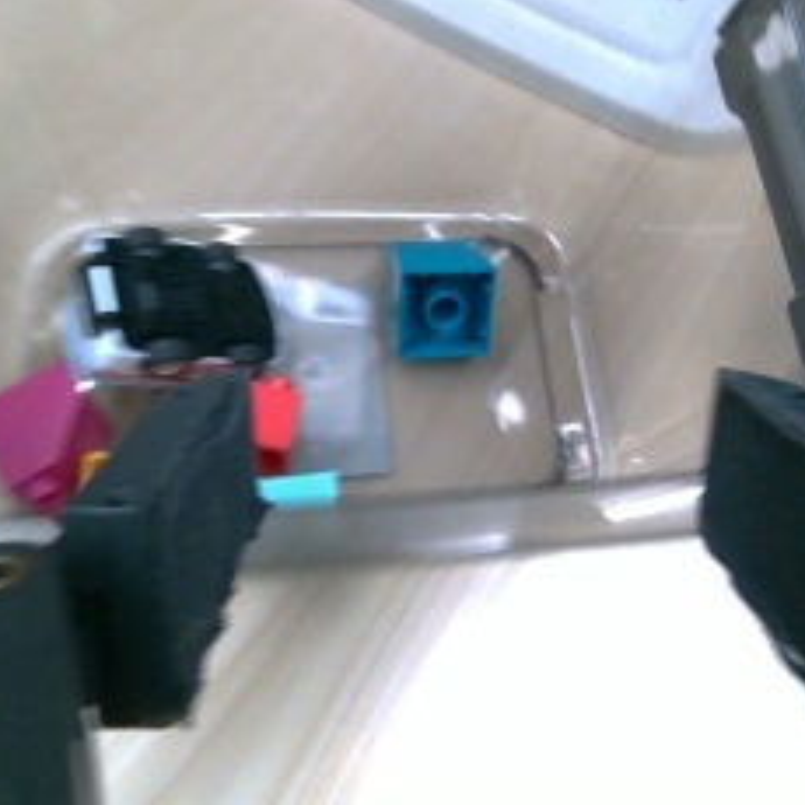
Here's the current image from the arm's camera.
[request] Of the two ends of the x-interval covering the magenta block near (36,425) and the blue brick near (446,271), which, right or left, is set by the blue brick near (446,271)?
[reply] right
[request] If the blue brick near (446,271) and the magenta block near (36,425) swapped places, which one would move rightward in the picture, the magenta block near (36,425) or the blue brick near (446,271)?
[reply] the magenta block
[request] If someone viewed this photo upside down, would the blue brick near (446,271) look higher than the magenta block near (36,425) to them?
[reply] no
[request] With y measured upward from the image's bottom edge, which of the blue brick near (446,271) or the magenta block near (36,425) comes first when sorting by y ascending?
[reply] the magenta block
